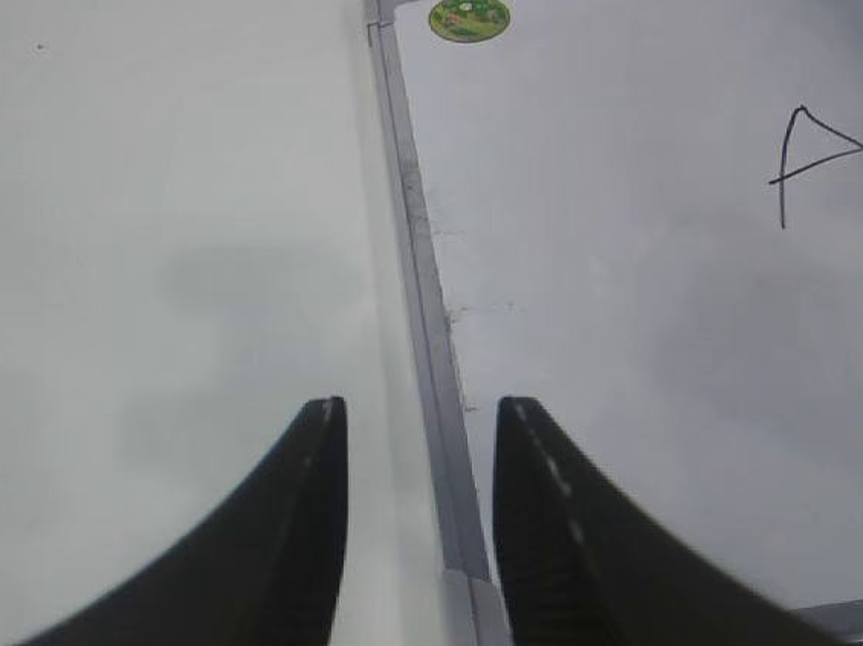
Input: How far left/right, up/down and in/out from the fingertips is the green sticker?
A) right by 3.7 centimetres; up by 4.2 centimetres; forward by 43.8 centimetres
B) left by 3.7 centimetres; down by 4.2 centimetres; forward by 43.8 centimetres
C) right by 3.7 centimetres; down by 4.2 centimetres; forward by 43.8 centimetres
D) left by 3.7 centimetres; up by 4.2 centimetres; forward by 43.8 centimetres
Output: A)
